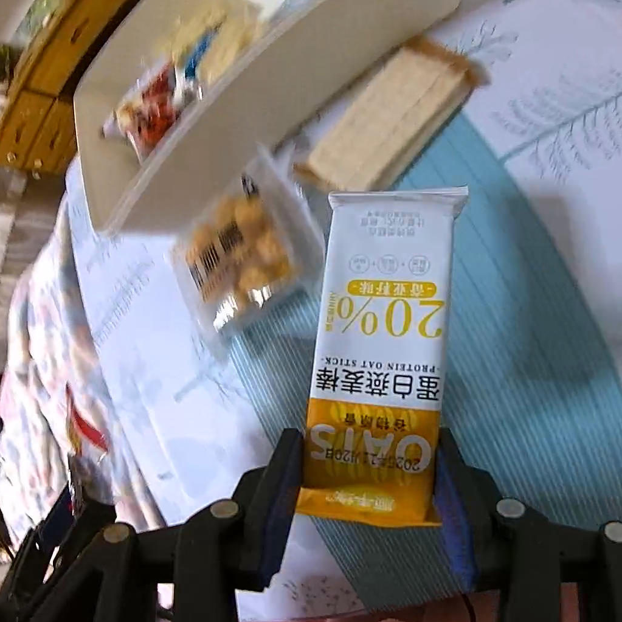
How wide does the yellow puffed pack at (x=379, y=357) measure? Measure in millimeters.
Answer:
39 millimeters.
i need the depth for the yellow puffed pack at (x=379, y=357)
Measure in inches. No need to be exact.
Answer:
4 inches.
